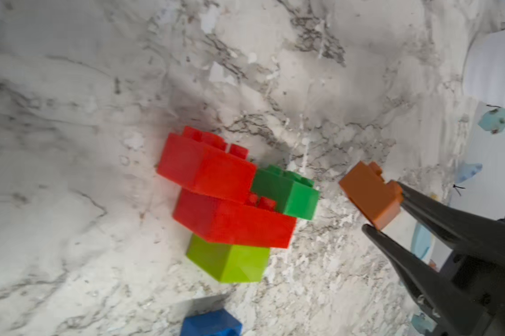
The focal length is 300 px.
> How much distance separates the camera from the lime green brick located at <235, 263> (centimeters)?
Looks like 15.6 cm.
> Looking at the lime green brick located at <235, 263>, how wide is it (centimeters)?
About 1.9 cm across.
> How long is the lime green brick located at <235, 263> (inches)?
around 1.7 in
